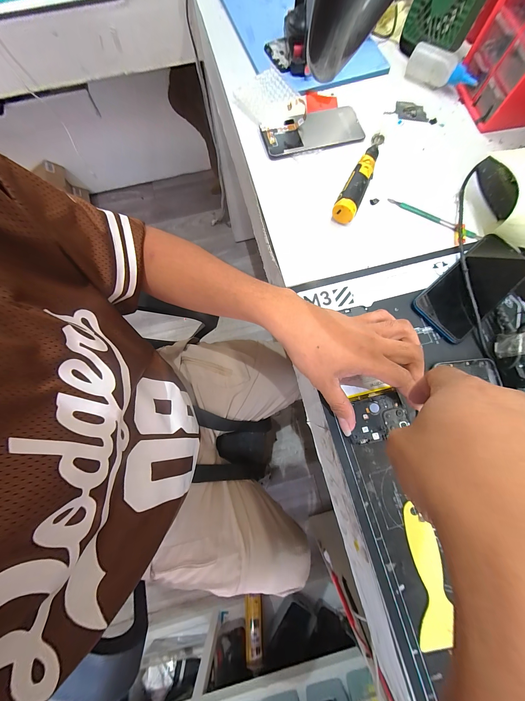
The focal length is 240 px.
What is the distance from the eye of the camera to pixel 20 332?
0.157 m

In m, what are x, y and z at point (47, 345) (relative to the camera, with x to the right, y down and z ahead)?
(-0.155, -0.004, 0.170)

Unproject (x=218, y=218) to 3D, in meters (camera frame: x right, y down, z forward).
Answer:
(-0.230, -0.686, 1.227)

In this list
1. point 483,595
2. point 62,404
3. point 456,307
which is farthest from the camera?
point 456,307

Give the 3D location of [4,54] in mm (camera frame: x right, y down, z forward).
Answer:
(-512, -588, 469)

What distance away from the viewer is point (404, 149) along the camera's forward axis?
369 mm

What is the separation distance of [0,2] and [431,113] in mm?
809

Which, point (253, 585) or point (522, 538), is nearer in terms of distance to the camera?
point (522, 538)

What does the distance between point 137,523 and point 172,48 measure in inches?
35.30

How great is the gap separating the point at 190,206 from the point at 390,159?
50.68 inches

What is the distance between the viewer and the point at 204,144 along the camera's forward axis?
3.544ft

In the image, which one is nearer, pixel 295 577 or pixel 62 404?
pixel 62 404

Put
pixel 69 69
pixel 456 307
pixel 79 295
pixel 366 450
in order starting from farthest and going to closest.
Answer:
pixel 69 69, pixel 456 307, pixel 366 450, pixel 79 295

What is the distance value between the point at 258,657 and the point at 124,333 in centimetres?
106.8

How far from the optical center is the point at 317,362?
0.237m

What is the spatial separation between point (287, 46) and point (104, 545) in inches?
29.65

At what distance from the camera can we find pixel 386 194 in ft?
1.154

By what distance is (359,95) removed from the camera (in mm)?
420

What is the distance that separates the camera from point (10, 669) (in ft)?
0.446

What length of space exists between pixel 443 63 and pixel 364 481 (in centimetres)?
64.5

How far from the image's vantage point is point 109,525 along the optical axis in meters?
0.218

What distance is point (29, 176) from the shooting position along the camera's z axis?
0.198 m
